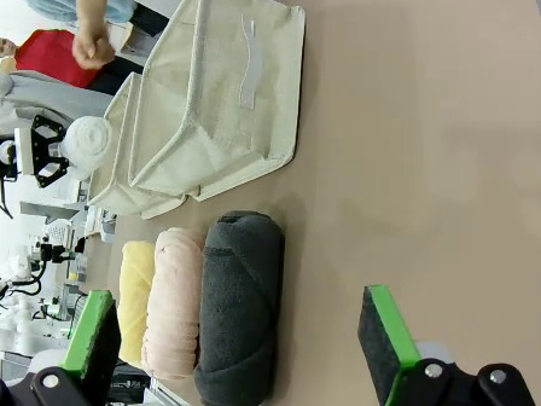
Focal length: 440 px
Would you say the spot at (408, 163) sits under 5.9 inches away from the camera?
no
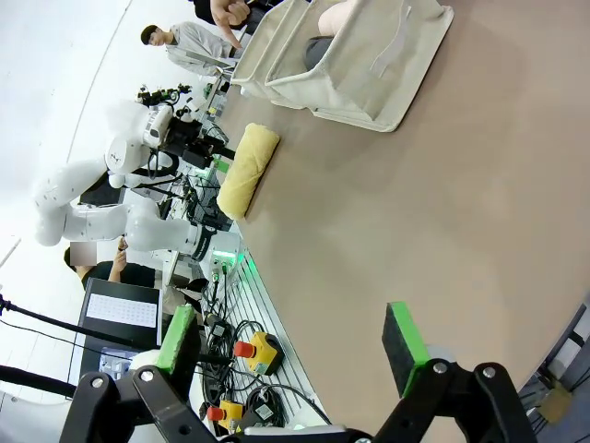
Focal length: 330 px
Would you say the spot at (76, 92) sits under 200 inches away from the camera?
yes
